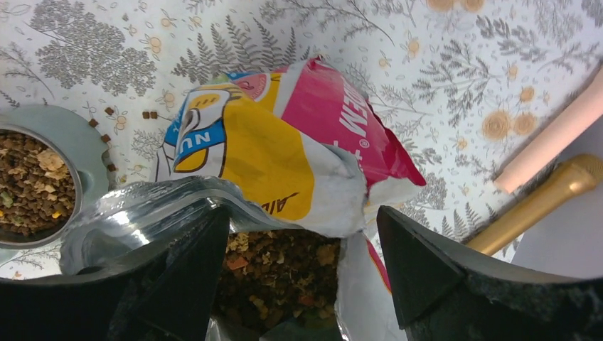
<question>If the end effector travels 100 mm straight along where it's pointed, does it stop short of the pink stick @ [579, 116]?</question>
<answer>yes</answer>
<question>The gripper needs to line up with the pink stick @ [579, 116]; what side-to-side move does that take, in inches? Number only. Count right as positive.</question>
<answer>13.8</answer>
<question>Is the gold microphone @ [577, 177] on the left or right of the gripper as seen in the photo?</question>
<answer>right</answer>
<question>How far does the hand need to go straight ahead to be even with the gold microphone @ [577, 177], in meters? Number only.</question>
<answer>0.172</answer>
